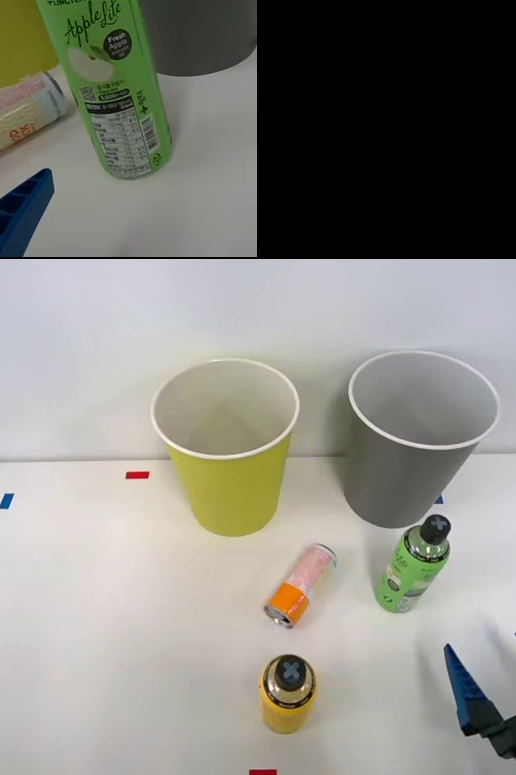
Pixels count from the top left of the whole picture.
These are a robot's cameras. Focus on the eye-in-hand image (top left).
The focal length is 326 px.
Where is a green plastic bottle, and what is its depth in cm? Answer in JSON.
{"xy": [101, 44], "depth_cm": 19.5}
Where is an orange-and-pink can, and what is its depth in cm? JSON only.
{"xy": [14, 115], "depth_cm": 30.5}
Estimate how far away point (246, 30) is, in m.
0.373
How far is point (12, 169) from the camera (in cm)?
29.4
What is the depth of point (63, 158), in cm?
29.5
